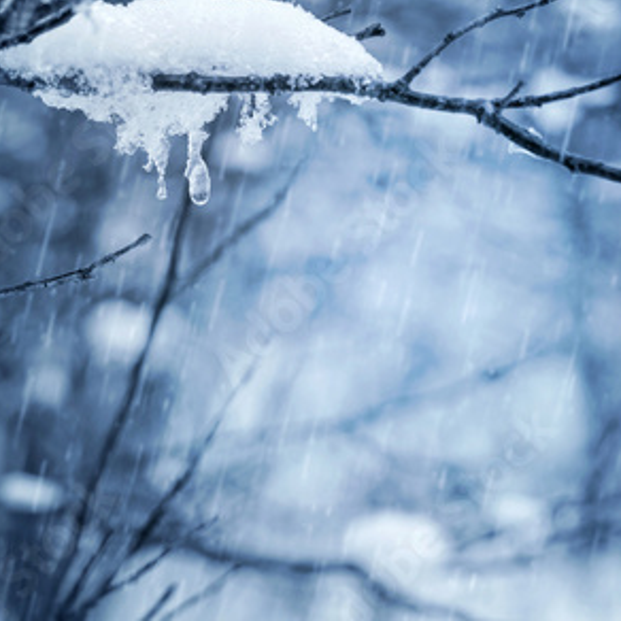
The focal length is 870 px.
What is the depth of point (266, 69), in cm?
26.5
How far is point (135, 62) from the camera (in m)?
0.262
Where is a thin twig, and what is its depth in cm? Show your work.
Position in the image: (124, 403)
Opposite edges: (60, 611), (188, 194)
Size in the image = sqrt((188 - 60)**2 + (611 - 194)**2) = 436 px
Real size ~ 26.3 cm
Depth = focal length * real size / size in the image = 870 * 26.3 / 436 = 52.5 cm
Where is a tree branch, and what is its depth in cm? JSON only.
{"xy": [475, 26], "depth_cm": 28.1}
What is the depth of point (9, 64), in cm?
25.7
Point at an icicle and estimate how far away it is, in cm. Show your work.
Position in the image: (196, 173)
Opposite edges: (190, 137), (200, 205)
Size in the image = sqrt((200 - 190)**2 + (205 - 137)**2) = 69 px
Real size ~ 2.7 cm
Depth = focal length * real size / size in the image = 870 * 2.7 / 69 = 34.0 cm
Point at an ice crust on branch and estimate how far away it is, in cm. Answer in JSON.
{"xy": [143, 54], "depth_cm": 26.4}
